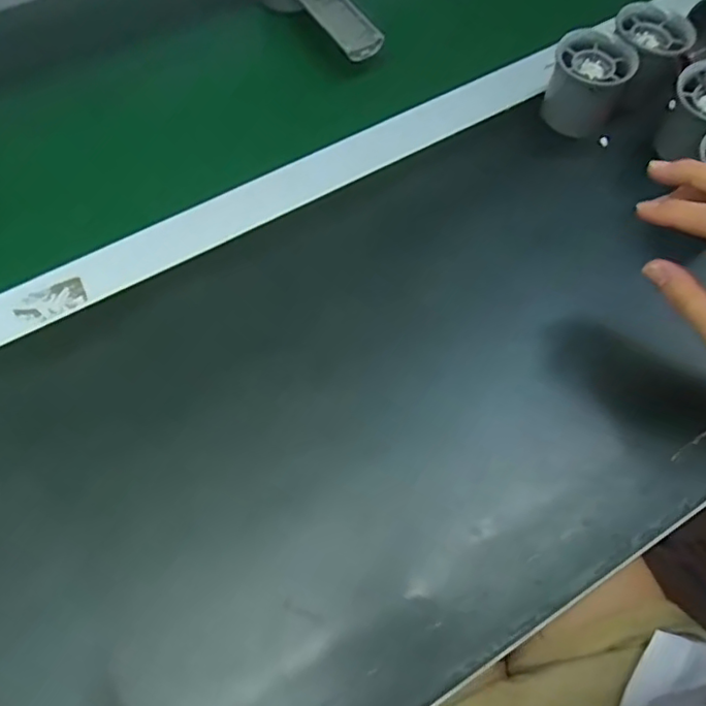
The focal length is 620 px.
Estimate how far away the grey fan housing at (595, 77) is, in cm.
44.5
